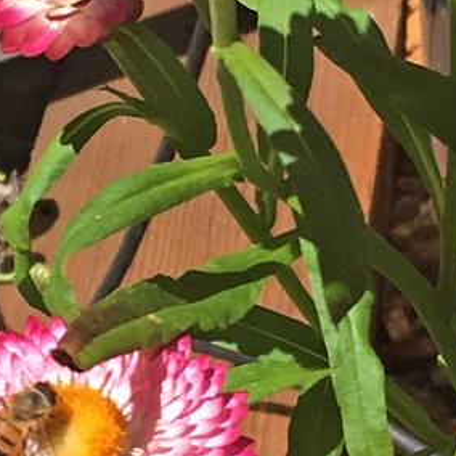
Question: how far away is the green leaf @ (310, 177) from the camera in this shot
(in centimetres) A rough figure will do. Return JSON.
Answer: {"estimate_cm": 28}

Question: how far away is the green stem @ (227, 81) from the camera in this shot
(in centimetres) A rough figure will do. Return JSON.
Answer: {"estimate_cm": 29}

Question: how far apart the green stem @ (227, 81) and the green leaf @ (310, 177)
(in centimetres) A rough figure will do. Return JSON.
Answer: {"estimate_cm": 2}

